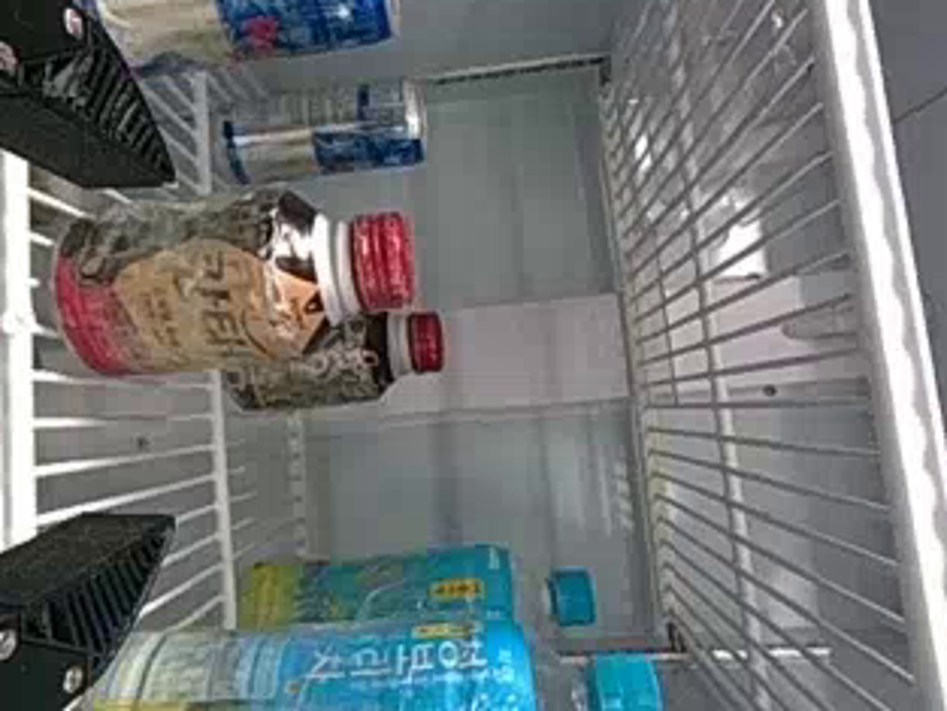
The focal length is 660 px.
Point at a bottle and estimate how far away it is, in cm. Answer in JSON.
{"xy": [201, 285], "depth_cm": 22.5}
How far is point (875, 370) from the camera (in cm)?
19.2
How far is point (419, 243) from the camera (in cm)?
56.6
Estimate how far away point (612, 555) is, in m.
0.525
